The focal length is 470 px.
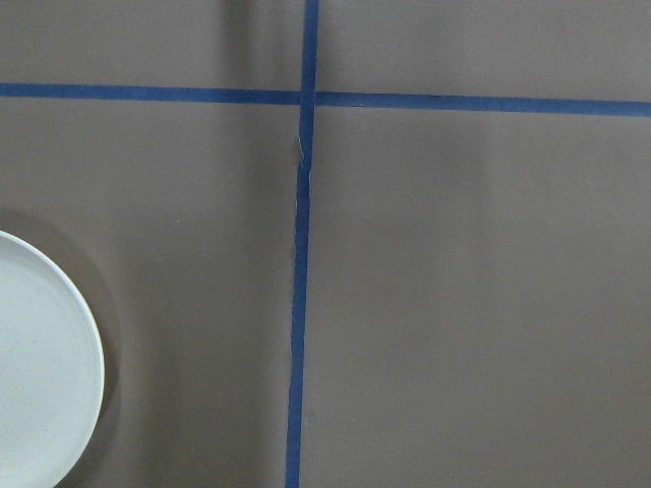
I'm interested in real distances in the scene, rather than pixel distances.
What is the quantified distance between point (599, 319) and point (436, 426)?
5.48 inches

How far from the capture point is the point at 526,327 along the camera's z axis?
0.34 meters

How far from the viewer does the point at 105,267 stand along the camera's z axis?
33.9cm

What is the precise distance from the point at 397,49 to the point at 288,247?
0.16 m

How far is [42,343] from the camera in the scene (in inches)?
13.29

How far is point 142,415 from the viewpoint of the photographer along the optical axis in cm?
34.1

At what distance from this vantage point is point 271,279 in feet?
1.11

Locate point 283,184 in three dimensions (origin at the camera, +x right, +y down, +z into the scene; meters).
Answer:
(-0.031, -0.041, 0.336)

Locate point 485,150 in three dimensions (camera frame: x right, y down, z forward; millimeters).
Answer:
(113, -65, 334)

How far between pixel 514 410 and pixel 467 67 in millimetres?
247

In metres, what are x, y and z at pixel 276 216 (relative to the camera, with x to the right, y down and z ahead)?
(-0.036, -0.019, 0.336)

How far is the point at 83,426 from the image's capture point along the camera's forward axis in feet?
1.09

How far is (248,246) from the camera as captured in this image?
1.106 ft

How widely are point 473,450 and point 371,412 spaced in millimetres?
78

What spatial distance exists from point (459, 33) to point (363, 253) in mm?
170

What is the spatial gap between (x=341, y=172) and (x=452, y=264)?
10.3 cm

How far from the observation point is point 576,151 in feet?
1.09

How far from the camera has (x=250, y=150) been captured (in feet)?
1.10
